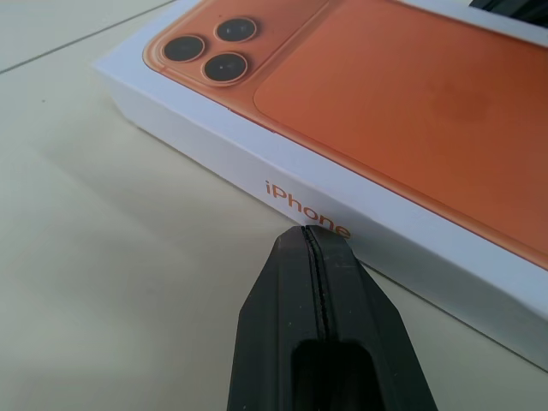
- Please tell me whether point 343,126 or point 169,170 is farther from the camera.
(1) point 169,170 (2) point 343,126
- 1
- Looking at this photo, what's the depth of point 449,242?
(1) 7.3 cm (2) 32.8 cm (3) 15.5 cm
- 1
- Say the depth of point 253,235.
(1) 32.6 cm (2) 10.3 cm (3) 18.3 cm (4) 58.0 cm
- 2
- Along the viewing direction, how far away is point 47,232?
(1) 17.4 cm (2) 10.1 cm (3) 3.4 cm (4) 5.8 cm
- 2
